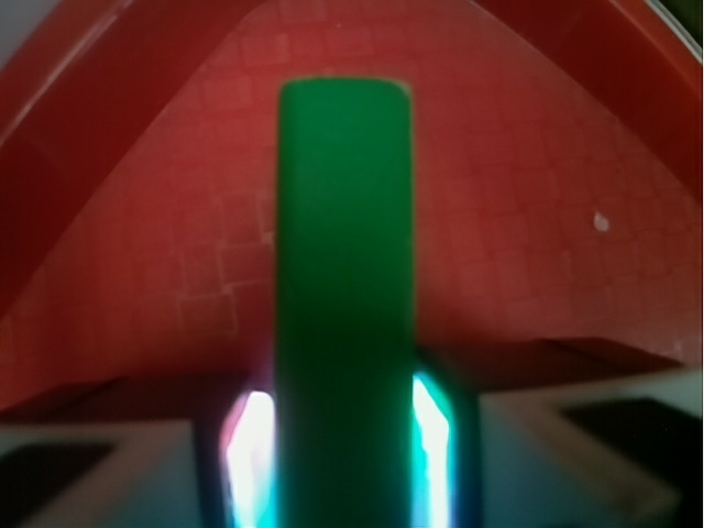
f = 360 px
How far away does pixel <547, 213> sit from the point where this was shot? 6.5 centimetres.
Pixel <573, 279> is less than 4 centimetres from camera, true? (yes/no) No.
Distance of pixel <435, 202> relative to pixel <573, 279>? 3.0 centimetres.
